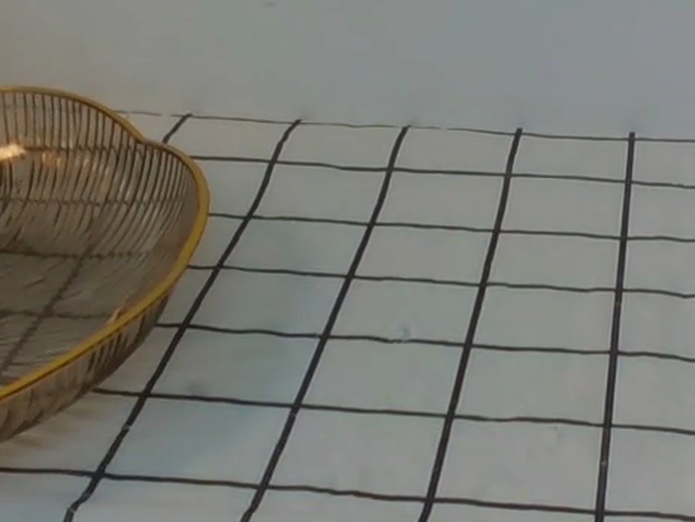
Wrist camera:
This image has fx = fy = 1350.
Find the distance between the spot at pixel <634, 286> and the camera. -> 0.468 m.
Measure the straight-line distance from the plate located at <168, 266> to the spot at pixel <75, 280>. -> 0.065 m.
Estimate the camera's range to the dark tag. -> I can't tell, because I don't see any dark tag.
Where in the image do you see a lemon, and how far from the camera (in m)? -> I can't tell, because I don't see any lemon.
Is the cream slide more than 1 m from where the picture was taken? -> I'd need a view that shows the cream slide, and this one doesn't.
